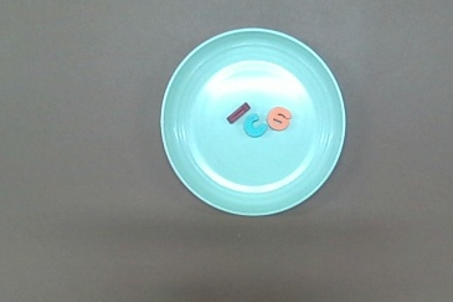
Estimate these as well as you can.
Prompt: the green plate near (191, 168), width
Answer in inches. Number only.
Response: 7.7

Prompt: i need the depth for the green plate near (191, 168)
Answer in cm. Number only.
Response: 52.6

